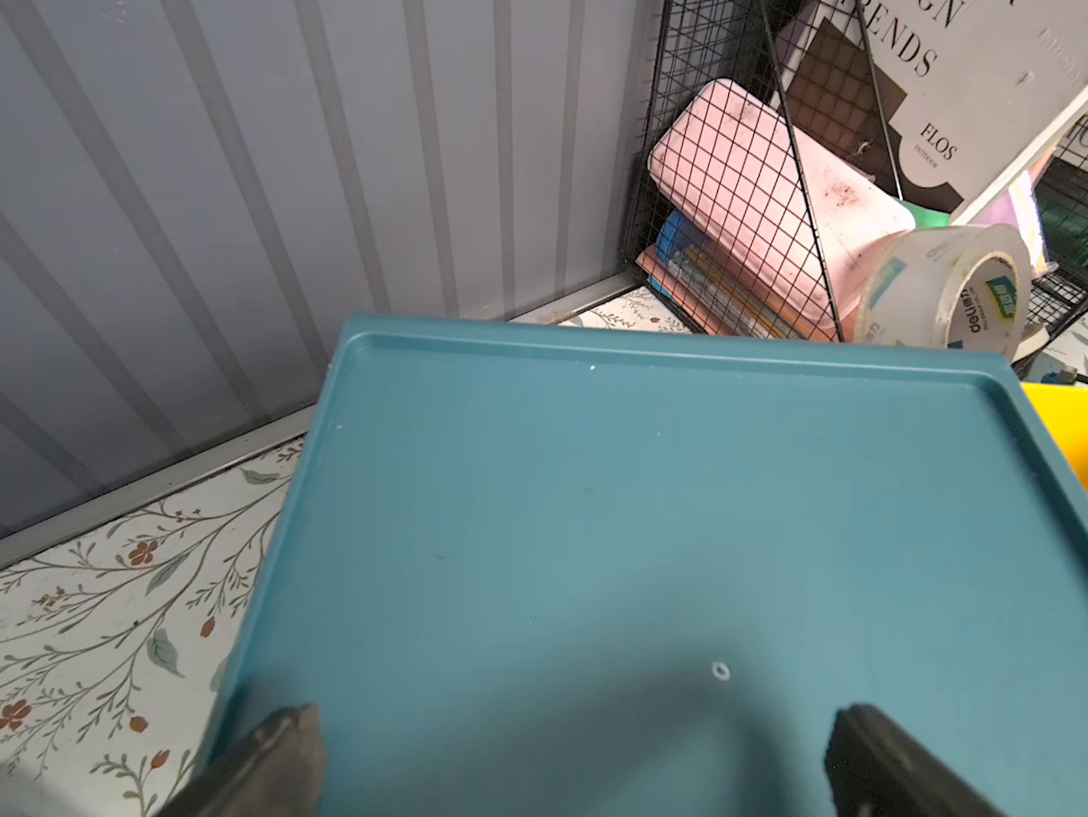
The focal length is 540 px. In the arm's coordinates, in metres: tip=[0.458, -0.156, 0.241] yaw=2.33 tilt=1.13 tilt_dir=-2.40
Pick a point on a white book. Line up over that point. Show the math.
White book: pixel (1004, 36)
Spot straight below the gripper: (567, 738)
Gap right in the image ~ 0.239 m
Gap up in the image ~ 0.315 m
Image right, in the arm's axes = (cos(yaw), sin(yaw)) = (cos(2.33), sin(2.33)) = (-0.688, 0.725)
Image up, in the arm's axes = (-sin(yaw), cos(yaw)) = (-0.725, -0.688)
Move = gap right * image right + gap up * image up = 0.239 * (-0.688, 0.725) + 0.315 * (-0.725, -0.688) = (-0.393, -0.043) m
Goal = tip + move = (0.458, -0.156) + (-0.393, -0.043) = (0.065, -0.199) m
Length of the move = sqrt((-0.393)**2 + (-0.043)**2) = 0.395 m
Lined up before moving (within 0.02 m)? 0.395 >= 0.02, so no
